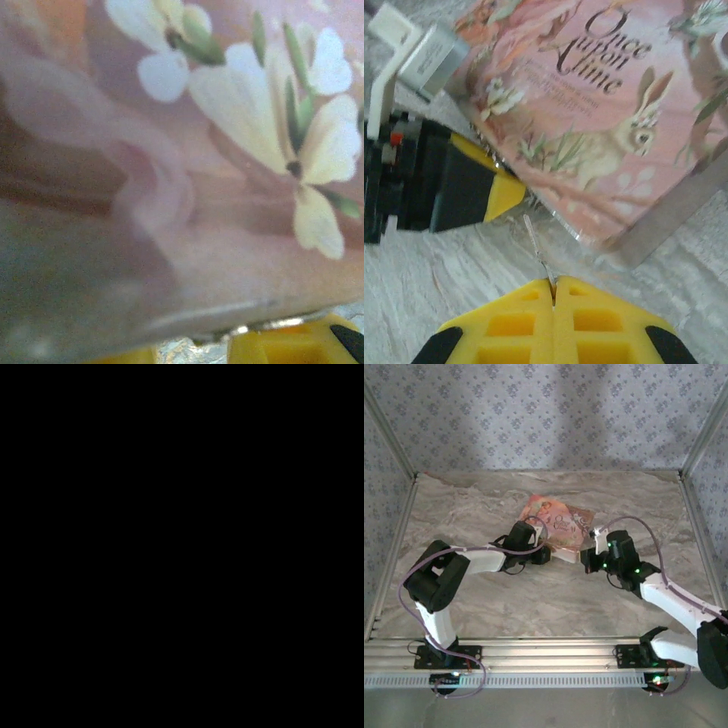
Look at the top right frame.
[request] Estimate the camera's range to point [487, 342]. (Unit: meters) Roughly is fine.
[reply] around 0.06 m
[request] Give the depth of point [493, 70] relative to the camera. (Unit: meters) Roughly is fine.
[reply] around 0.21 m
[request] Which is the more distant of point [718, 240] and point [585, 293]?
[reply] point [718, 240]
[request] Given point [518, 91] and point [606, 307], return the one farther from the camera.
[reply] point [518, 91]
